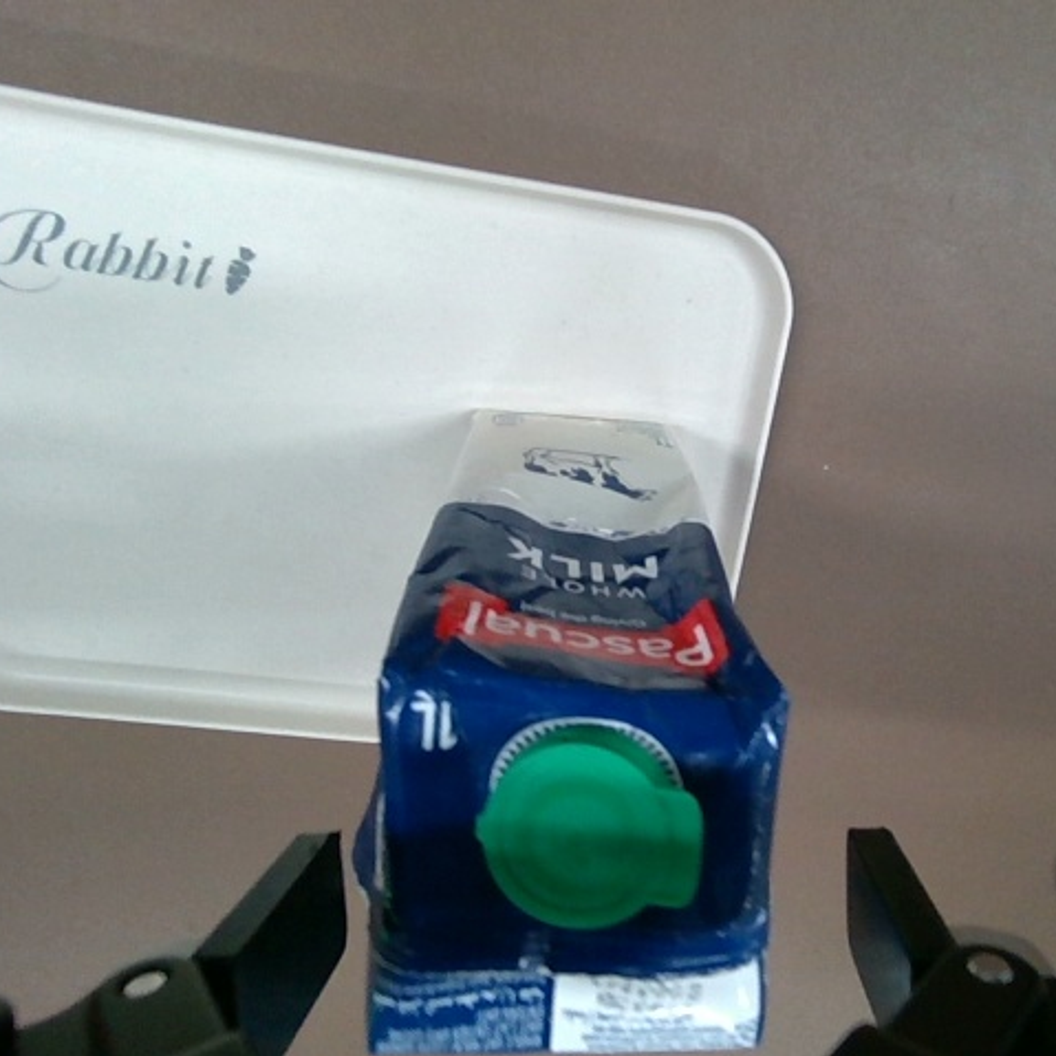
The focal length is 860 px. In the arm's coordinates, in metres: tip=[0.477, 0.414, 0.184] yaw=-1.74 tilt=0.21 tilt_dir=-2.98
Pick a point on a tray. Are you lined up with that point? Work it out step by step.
Tray: pixel (228, 342)
Spot straight below the gripper: (595, 843)
Offset right in the picture ≈ -0.121 m
Offset up in the picture ≈ 0.081 m
Picture right, in the arm's axes = (cos(yaw), sin(yaw)) = (cos(-1.74), sin(-1.74)) = (-0.168, -0.986)
Picture up, in the arm's axes = (-sin(yaw), cos(yaw)) = (0.986, -0.168)
Move = offset right × picture right + offset up × picture up = -0.121 × (-0.168, -0.986) + 0.081 × (0.986, -0.168) = (0.100, 0.106) m
Target = tip + move = (0.477, 0.414) + (0.100, 0.106) = (0.577, 0.520) m
Length of the move = √(0.100² + 0.106²) = 0.146 m
Lined up (within 0.02 m)? 0.146 ≥ 0.02, so no
